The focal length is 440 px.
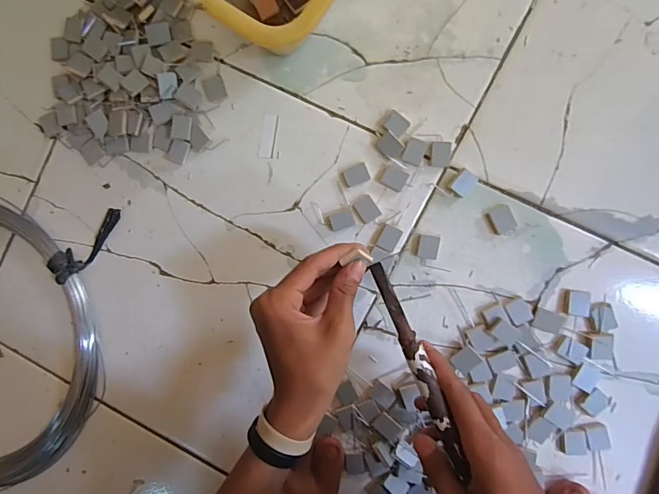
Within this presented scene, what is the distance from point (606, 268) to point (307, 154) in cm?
30.9

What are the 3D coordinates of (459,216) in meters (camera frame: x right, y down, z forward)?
(0.127, -0.030, 0.459)

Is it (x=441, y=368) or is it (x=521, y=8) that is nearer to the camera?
(x=441, y=368)

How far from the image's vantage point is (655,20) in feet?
1.49

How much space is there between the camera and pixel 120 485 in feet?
1.52

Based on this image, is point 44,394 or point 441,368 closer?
point 441,368

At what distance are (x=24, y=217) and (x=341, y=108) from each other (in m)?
0.38

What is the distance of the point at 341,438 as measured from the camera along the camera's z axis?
1.533 feet

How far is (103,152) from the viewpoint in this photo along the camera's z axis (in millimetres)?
453

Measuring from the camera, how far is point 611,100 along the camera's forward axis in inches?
17.97

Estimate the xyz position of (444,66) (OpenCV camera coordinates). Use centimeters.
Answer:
(11.1, -17.9, 45.7)

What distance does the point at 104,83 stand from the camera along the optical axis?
0.43 m

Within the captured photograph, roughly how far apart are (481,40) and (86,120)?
0.41m

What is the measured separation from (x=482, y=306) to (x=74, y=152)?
0.47 meters

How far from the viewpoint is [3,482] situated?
45.2 centimetres

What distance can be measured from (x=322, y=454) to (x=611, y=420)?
11.10 inches

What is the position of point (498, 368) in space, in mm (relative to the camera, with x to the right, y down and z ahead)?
(164, 122, 458)

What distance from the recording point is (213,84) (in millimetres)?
453

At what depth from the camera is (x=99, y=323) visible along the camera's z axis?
18.04 inches

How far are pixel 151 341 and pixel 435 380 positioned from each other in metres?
0.30

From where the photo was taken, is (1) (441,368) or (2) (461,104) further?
(2) (461,104)
